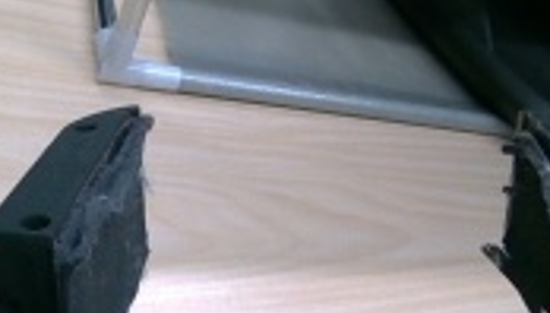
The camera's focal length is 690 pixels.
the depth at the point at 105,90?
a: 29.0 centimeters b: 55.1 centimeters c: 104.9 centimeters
a: 29.0 centimeters
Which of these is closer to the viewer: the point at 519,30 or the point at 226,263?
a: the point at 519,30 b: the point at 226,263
b: the point at 226,263
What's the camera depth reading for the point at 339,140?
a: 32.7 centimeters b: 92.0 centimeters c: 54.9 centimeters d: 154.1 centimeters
a: 32.7 centimeters
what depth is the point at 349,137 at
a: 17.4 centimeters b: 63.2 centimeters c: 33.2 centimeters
c: 33.2 centimeters
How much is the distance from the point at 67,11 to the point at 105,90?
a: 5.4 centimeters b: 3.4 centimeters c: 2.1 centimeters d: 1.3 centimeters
a: 5.4 centimeters
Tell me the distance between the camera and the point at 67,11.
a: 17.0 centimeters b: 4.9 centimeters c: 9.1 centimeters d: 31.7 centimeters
d: 31.7 centimeters
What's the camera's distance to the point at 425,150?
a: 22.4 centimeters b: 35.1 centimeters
b: 35.1 centimeters
